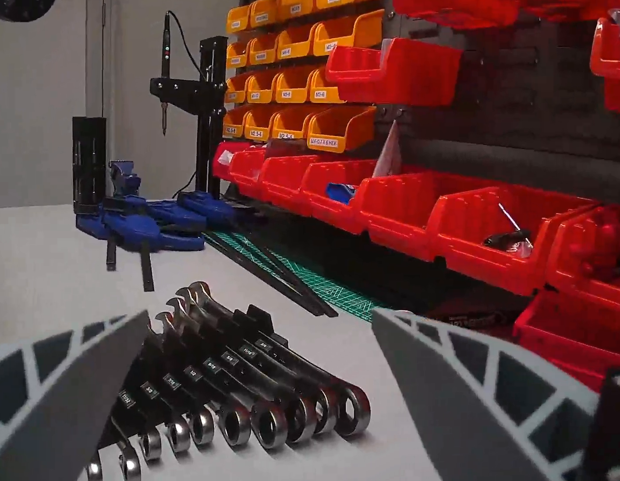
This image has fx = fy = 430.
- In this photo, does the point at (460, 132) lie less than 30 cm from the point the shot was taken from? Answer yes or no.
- no
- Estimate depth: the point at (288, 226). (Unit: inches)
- 33.5 in
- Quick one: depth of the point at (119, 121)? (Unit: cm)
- 205.5 cm
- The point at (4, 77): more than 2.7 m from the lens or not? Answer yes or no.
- no
